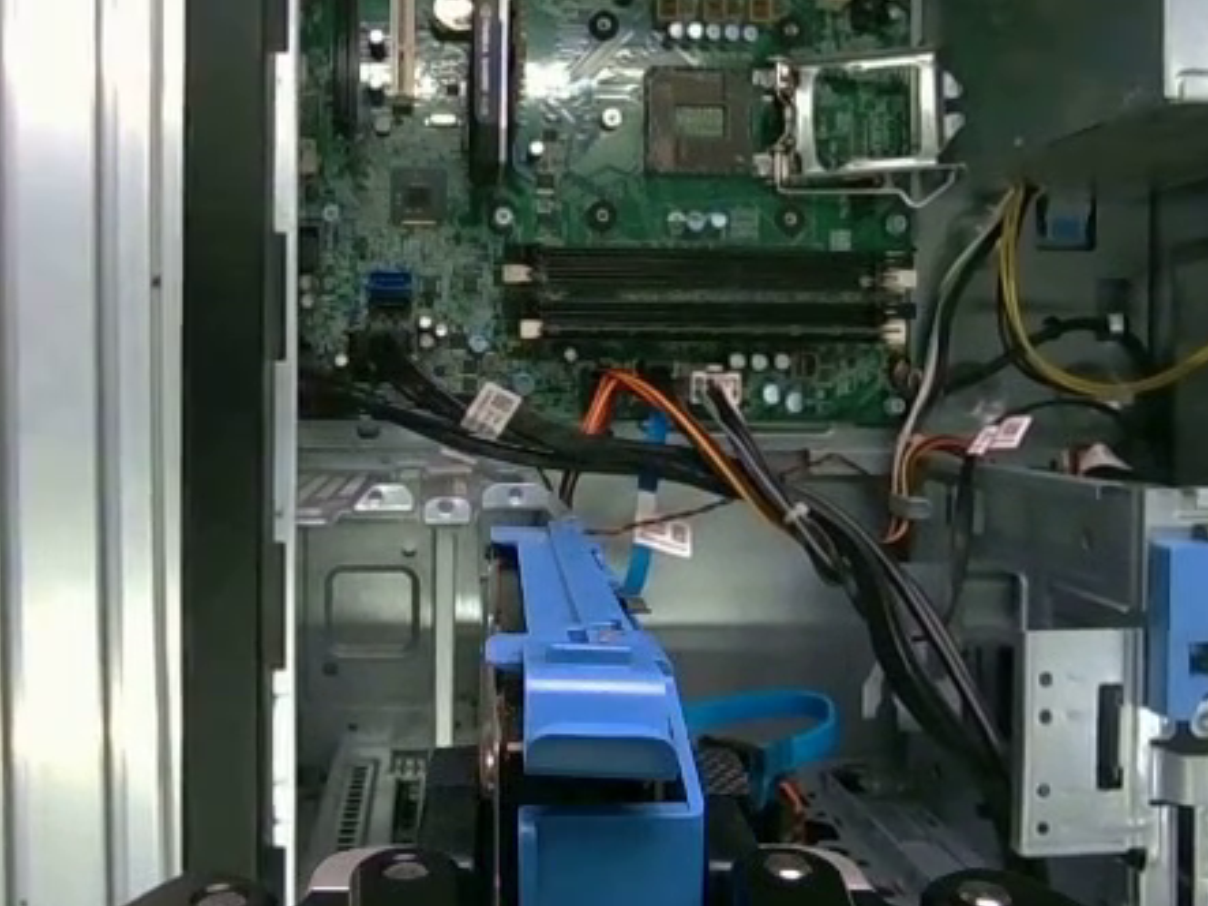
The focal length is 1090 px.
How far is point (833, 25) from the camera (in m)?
0.429
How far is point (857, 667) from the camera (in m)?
0.449
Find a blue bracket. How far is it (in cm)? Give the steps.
Pixel: (612, 866)
Edge pixels: (528, 781), (693, 766)
Size in pixels = √((693 - 528)² + (781 - 766)²) = 166 px
Physical size ≈ 1.9 cm
Depth = focal length × physical size / size in pixels = 1090 × 1.9 / 166 = 12.5 cm
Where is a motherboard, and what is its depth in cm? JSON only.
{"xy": [563, 1], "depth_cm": 42.4}
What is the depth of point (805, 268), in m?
0.423
